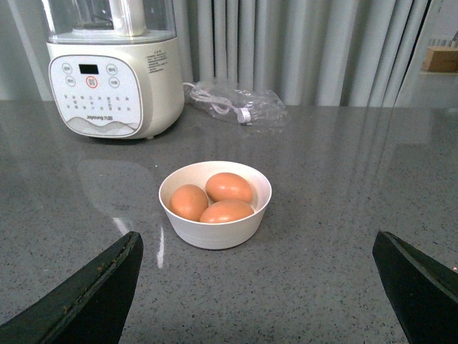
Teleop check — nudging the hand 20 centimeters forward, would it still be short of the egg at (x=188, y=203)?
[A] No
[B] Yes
[A]
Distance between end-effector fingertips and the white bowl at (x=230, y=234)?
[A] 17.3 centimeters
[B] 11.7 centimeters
[A]
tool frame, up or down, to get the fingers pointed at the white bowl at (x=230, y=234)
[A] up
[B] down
[B]
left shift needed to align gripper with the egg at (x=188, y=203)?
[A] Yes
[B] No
[A]
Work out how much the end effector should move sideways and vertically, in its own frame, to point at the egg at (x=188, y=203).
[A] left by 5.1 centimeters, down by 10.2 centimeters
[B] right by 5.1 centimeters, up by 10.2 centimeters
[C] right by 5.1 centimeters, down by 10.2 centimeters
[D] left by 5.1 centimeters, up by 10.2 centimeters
[A]
